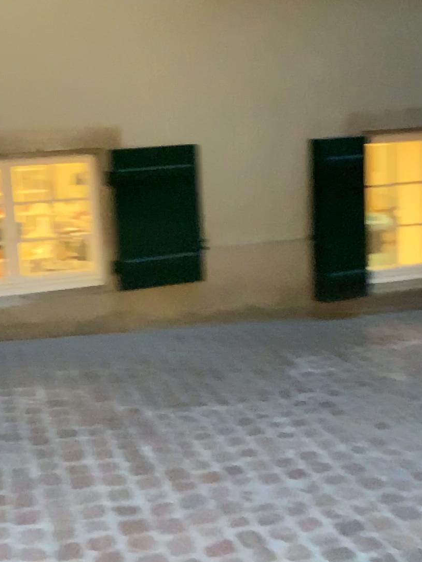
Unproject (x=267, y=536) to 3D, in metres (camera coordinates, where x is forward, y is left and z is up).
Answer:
(2.63, -0.17, -0.79)

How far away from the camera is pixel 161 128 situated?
488cm

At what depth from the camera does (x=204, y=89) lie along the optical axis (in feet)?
16.1

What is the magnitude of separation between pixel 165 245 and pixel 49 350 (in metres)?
0.94

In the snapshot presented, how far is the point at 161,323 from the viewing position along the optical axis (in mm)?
4962

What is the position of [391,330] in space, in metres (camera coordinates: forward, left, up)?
(4.94, -1.07, -0.29)

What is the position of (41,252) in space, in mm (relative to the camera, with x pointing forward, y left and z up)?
(5002, 1017, 170)

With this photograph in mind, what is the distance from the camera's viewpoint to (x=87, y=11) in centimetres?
460

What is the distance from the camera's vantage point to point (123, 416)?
3599 millimetres

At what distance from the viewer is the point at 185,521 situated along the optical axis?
8.96 ft

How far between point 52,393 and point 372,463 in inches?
60.0

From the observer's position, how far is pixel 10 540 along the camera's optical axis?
8.61ft

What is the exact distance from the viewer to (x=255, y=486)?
2.96 metres

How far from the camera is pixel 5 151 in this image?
4.59 meters
